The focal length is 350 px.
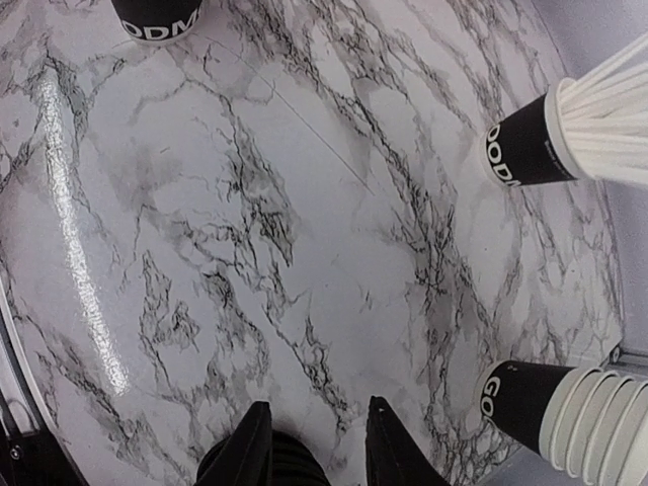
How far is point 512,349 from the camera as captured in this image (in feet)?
1.024

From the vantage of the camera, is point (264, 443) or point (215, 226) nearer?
point (264, 443)

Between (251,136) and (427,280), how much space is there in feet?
0.599

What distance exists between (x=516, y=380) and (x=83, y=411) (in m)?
0.349

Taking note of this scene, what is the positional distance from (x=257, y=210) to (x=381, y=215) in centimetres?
9.7

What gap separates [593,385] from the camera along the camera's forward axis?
0.609ft

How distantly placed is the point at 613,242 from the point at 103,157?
0.636m

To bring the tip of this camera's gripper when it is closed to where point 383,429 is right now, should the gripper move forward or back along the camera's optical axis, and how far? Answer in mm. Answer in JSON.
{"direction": "back", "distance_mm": 18}

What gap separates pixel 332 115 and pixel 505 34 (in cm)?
29.9

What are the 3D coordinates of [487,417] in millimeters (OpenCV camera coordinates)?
(162, 166, 272)

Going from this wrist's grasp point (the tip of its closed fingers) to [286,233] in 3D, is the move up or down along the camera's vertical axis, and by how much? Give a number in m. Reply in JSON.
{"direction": "up", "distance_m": 0.057}

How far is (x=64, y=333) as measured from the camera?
7.63 inches

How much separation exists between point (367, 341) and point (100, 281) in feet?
0.657

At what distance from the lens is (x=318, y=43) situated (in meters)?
0.267

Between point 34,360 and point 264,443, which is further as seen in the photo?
point 34,360

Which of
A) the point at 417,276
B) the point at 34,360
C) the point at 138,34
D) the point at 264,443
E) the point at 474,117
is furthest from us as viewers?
the point at 474,117

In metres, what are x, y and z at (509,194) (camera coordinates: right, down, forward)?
(0.201, -0.047, 0.322)

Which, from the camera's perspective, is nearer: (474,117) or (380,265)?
(380,265)

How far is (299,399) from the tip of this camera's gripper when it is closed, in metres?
0.163

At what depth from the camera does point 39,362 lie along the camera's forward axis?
0.185 metres

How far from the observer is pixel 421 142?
29.0 cm

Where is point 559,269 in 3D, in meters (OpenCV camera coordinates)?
(0.289, 0.035, 0.344)

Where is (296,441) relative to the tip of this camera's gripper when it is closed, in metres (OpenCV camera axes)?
(-0.015, 0.092, 0.128)

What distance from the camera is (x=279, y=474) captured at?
0.180 m

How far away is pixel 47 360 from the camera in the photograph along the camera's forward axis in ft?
0.615

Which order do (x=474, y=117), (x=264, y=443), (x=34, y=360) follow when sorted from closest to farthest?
(x=264, y=443) → (x=34, y=360) → (x=474, y=117)

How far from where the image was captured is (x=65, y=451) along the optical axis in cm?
18.4
